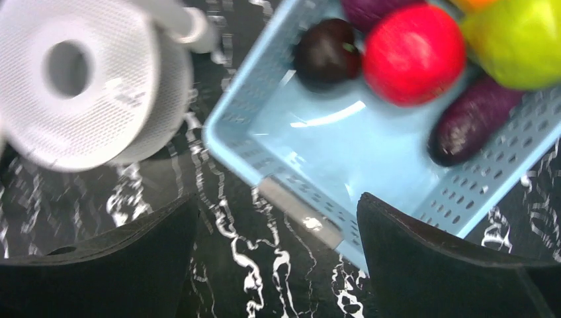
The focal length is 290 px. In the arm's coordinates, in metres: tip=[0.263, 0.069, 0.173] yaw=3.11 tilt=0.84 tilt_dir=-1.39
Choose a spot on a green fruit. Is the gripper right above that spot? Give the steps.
Green fruit: at (516, 40)
Going straight down, the gripper lands at: (310, 171)
Error right in the image ≈ 0.144 m
Error up in the image ≈ 0.096 m
Image right, in the arm's axes = (cos(yaw), sin(yaw)) = (cos(3.11), sin(3.11)) = (-1.000, 0.032)
Image up, in the arm's axes = (-sin(yaw), cos(yaw)) = (-0.032, -1.000)
Move = error right × image right + error up × image up = 0.144 × (-1.000, 0.032) + 0.096 × (-0.032, -1.000) = (-0.147, -0.091) m
Target = tip + move = (0.263, 0.069) + (-0.147, -0.091) = (0.116, -0.022) m
Distance to move = √((-0.147)² + (-0.091)²) = 0.173 m
Lined up (within 0.02 m)? 0.173 ≥ 0.02, so no
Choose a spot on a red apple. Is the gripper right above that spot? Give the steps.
Red apple: at (413, 53)
Going straight down, the gripper lands at: (310, 171)
Error right in the image ≈ 0.084 m
Error up in the image ≈ 0.095 m
Image right, in the arm's axes = (cos(yaw), sin(yaw)) = (cos(3.11), sin(3.11)) = (-1.000, 0.032)
Image up, in the arm's axes = (-sin(yaw), cos(yaw)) = (-0.032, -1.000)
Move = error right × image right + error up × image up = 0.084 × (-1.000, 0.032) + 0.095 × (-0.032, -1.000) = (-0.087, -0.092) m
Target = tip + move = (0.263, 0.069) + (-0.087, -0.092) = (0.176, -0.023) m
Distance to move = √((-0.087)² + (-0.092)²) = 0.127 m
Lined up (within 0.02 m)? 0.127 ≥ 0.02, so no
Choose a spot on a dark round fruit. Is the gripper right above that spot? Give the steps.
Dark round fruit: at (327, 50)
Going straight down, the gripper lands at: (310, 171)
Error right in the image ≈ 0.020 m
Error up in the image ≈ 0.106 m
Image right, in the arm's axes = (cos(yaw), sin(yaw)) = (cos(3.11), sin(3.11)) = (-1.000, 0.032)
Image up, in the arm's axes = (-sin(yaw), cos(yaw)) = (-0.032, -1.000)
Move = error right × image right + error up × image up = 0.020 × (-1.000, 0.032) + 0.106 × (-0.032, -1.000) = (-0.023, -0.105) m
Target = tip + move = (0.263, 0.069) + (-0.023, -0.105) = (0.240, -0.036) m
Distance to move = √((-0.023)² + (-0.105)²) = 0.107 m
Lined up (within 0.02 m)? 0.107 ≥ 0.02, so no
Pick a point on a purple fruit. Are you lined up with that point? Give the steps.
Purple fruit: at (470, 123)
Going straight down, the gripper lands at: (310, 171)
Error right in the image ≈ 0.138 m
Error up in the image ≈ 0.045 m
Image right, in the arm's axes = (cos(yaw), sin(yaw)) = (cos(3.11), sin(3.11)) = (-1.000, 0.032)
Image up, in the arm's axes = (-sin(yaw), cos(yaw)) = (-0.032, -1.000)
Move = error right × image right + error up × image up = 0.138 × (-1.000, 0.032) + 0.045 × (-0.032, -1.000) = (-0.139, -0.041) m
Target = tip + move = (0.263, 0.069) + (-0.139, -0.041) = (0.124, 0.028) m
Distance to move = √((-0.139)² + (-0.041)²) = 0.145 m
Lined up (within 0.02 m)? 0.145 ≥ 0.02, so no
